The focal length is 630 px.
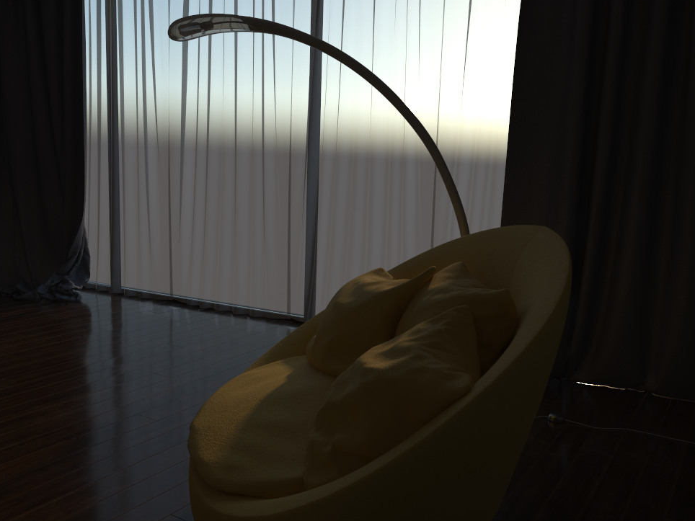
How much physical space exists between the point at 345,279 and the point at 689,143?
7.71 feet

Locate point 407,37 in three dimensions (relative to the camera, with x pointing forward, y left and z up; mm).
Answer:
(3932, -377, 1392)

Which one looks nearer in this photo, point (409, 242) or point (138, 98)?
point (409, 242)

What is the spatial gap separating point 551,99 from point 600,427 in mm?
1706

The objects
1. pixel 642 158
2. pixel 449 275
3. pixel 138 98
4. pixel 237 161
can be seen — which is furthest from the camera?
pixel 138 98

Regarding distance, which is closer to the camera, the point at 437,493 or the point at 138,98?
the point at 437,493

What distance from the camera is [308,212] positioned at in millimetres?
4472

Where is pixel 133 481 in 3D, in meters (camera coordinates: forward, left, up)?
(2.42, 0.77, -0.80)

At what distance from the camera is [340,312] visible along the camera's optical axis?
2.26m

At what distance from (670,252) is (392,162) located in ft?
5.91

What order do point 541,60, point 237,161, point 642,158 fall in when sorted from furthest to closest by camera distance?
point 237,161 → point 541,60 → point 642,158

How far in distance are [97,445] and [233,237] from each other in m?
2.37

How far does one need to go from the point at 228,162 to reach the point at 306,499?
146 inches

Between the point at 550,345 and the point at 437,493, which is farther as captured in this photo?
the point at 550,345

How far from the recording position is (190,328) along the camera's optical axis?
14.8ft

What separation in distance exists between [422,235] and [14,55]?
3748 mm

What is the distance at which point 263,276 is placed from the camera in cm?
478

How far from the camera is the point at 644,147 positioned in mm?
3039

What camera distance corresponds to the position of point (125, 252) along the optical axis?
534 cm

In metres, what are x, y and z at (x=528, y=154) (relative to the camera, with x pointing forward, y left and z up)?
(3.36, -0.99, 0.58)

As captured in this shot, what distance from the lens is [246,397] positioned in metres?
2.11

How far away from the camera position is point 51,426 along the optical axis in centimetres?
290

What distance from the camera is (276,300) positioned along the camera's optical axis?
472 cm
